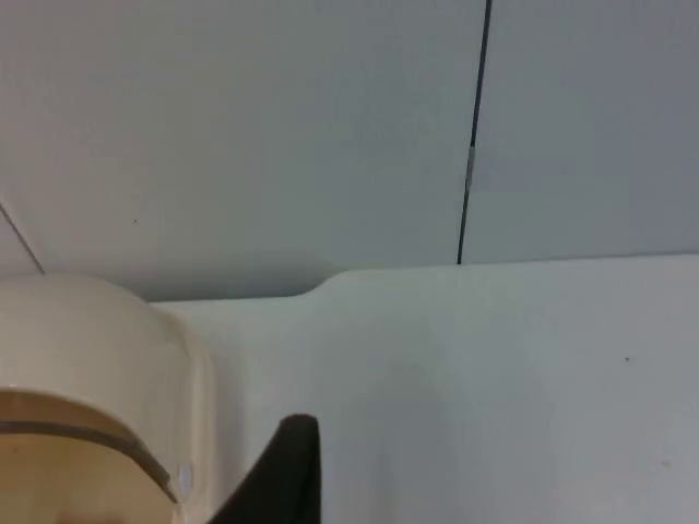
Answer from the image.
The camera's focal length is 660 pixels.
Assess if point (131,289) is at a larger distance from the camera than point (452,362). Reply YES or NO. YES.
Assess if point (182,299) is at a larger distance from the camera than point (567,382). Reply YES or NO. YES.
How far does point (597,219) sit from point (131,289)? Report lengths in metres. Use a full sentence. A string stretched from point (131,289) to point (597,219) would measure 0.454 m.
